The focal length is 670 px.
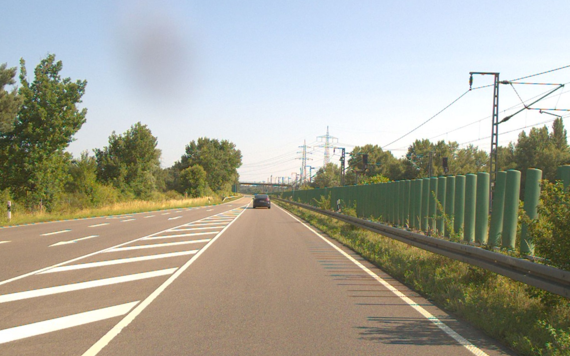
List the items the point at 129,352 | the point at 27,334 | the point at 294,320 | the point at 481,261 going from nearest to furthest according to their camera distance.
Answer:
the point at 129,352, the point at 27,334, the point at 294,320, the point at 481,261

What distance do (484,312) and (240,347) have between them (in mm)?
3178

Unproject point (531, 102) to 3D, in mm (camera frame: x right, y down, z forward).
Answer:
(13567, -3935, 37129)

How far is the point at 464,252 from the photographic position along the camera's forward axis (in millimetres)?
11801

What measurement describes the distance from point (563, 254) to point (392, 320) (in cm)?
214

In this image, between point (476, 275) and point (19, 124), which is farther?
point (19, 124)

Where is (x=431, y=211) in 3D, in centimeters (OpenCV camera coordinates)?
(331, 72, 1520)

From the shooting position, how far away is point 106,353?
6.35 metres

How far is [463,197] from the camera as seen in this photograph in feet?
43.2

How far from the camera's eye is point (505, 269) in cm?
964

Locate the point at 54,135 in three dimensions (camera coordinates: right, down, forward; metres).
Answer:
(-13.79, -2.43, 40.02)

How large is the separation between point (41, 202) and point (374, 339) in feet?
121

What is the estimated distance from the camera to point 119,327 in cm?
753

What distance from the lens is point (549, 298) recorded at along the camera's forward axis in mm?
8649

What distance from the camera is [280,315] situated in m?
8.45

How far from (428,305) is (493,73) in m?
30.2

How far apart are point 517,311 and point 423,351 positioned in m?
2.45

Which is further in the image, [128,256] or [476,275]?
[128,256]

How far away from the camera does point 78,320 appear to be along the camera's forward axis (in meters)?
8.00

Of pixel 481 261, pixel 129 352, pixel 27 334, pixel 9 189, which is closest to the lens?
pixel 129 352

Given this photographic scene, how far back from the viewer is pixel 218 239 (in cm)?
2222

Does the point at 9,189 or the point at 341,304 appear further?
the point at 9,189

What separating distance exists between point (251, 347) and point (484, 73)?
109 feet
